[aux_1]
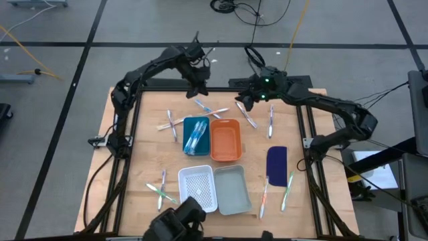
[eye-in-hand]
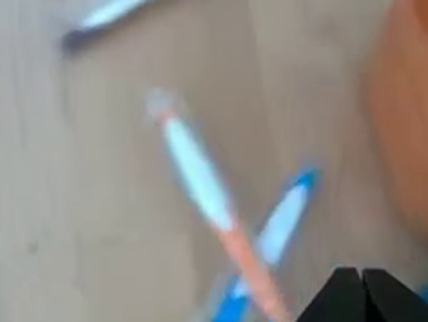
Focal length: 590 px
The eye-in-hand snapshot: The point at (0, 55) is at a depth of 29 centimetres.
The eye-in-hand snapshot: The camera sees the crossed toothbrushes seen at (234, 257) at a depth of 26 centimetres.
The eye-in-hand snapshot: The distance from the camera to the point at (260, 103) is 30 centimetres.
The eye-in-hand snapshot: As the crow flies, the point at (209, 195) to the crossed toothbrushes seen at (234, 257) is 3 centimetres.
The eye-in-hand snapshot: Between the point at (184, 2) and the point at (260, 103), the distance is 7 centimetres.
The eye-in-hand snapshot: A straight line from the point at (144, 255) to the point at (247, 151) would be 7 centimetres long.
